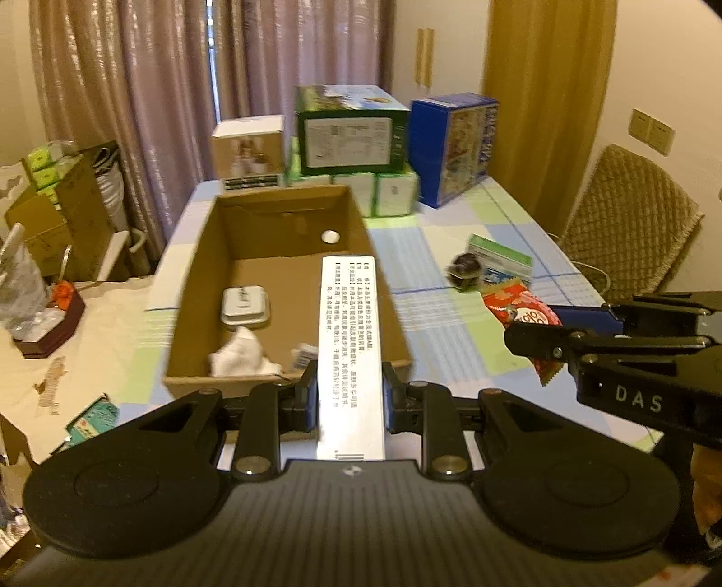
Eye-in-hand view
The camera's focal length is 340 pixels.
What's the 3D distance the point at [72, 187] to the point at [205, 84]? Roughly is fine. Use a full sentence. Measured in 3D, the distance from the point at [72, 187] to the point at [205, 84] is 0.76 meters.
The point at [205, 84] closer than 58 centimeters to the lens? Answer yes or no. no
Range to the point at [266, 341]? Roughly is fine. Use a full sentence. From where the picture was taken, the point at [266, 341] is about 0.44 meters away.
